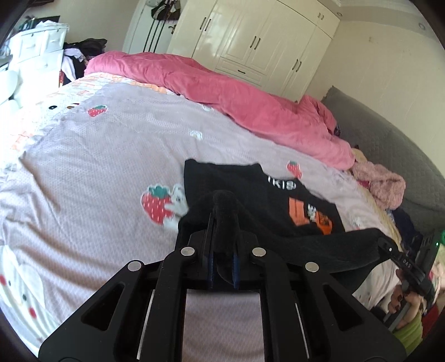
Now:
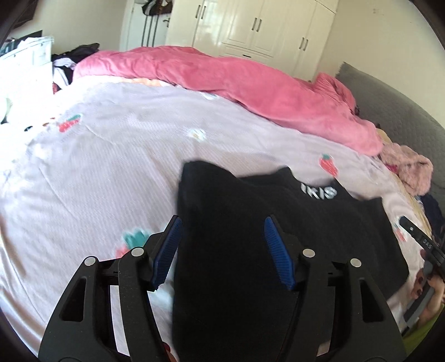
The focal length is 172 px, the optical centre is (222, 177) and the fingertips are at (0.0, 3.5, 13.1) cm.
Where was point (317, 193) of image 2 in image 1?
[280, 184]
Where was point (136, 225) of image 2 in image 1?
[157, 182]
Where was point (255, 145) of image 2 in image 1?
[237, 147]
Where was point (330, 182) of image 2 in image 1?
[292, 179]
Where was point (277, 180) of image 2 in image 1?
[249, 170]
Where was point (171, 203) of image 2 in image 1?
[180, 174]
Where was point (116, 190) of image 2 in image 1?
[143, 160]
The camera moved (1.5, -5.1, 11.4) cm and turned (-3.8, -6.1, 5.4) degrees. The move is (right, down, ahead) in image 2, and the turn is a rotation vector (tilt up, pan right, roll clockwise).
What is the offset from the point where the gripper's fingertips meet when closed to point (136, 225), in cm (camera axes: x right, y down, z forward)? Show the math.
Match in image 1: (157, 182)
Lens distortion: too large to triangulate
Depth by eye ≈ 16.0 cm
Right of the camera ≈ -9.1 cm
Down from the camera ≈ 5.1 cm
Offset = (right, down, depth) - fingertips = (-9.1, 5.1, 16.0) - (0.0, 3.5, 13.1) = (-9.1, 1.6, 2.9) cm
Would the fingertips close on that exact spot? no
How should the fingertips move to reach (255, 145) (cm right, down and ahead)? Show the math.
Match in image 1: (237, 147)
Lens distortion: too large to triangulate
Depth by eye ≈ 32.7 cm
Right of the camera ≈ 6.5 cm
Down from the camera ≈ -6.3 cm
Offset = (right, down, depth) - fingertips = (6.5, -6.3, 32.7) - (0.0, 3.5, 13.1) = (6.5, -9.8, 19.6) cm
Would the fingertips close on that exact spot? no
